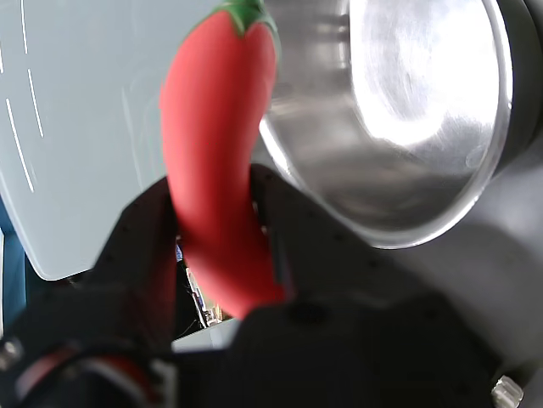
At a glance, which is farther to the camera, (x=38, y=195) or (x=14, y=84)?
(x=38, y=195)

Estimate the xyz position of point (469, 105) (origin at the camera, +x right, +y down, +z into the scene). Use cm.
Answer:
(14.3, -7.0, 21.2)

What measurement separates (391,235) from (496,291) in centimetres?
13.1

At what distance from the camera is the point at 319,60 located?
28.1cm

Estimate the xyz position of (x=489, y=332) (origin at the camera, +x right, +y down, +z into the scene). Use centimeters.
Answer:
(19.2, 10.7, 24.3)

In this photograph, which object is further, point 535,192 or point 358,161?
point 358,161

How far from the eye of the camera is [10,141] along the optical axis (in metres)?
0.37

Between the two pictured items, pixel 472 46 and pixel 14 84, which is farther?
pixel 14 84

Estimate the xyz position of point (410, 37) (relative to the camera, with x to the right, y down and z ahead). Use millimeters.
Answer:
(110, -126, 231)

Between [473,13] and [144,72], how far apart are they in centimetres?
38.3

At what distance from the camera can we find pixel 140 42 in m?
0.40

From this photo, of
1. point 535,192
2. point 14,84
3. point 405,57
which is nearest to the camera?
point 535,192

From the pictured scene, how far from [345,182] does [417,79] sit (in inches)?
3.87

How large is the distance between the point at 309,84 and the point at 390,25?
0.284ft

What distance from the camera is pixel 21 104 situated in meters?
0.35

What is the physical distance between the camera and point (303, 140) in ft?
0.92

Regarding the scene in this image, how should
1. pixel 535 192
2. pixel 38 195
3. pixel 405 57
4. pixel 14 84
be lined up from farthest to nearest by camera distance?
pixel 38 195 > pixel 14 84 > pixel 405 57 > pixel 535 192

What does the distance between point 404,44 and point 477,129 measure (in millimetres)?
85

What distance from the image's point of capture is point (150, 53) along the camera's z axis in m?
0.41

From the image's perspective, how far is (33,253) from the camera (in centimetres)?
46.5

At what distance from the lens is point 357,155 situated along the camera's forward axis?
280mm

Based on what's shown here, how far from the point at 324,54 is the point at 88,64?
28.5cm

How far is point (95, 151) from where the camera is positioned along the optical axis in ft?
1.47
